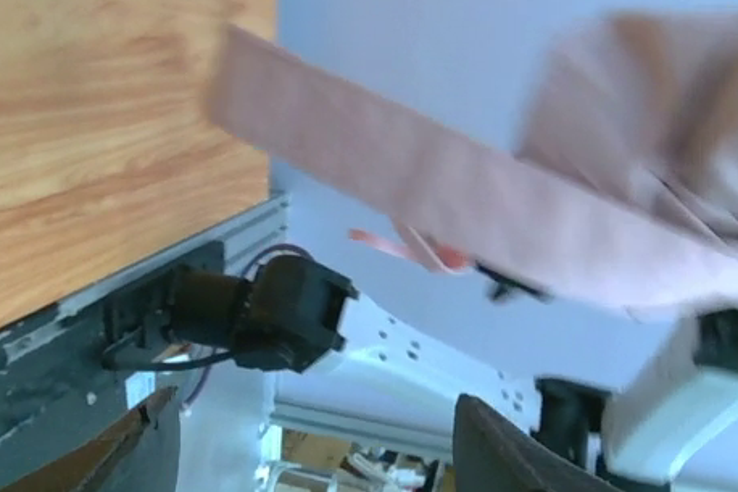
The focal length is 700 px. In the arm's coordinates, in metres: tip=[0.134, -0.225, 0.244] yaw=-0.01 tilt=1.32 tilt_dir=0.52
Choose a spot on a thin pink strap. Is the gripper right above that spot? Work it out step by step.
Thin pink strap: pixel (545, 231)
Going straight down, the gripper lands: left of the picture
Error right in the picture: about 0.109 m
Error up in the picture: about 0.004 m
Picture right, in the arm's axes = (cos(yaw), sin(yaw)) = (cos(-0.01), sin(-0.01)) = (1.000, -0.010)
Picture up, in the arm's axes = (-sin(yaw), cos(yaw)) = (0.010, 1.000)
Move = error right * picture right + error up * picture up = 0.109 * (1.000, -0.010) + 0.004 * (0.010, 1.000) = (0.109, 0.003) m
Goal = tip + move = (0.134, -0.225) + (0.109, 0.003) = (0.243, -0.222) m
Distance to move = sqrt(0.109^2 + 0.003^2) = 0.109 m
Lined up (within 0.02 m)? 0.109 >= 0.02, so no
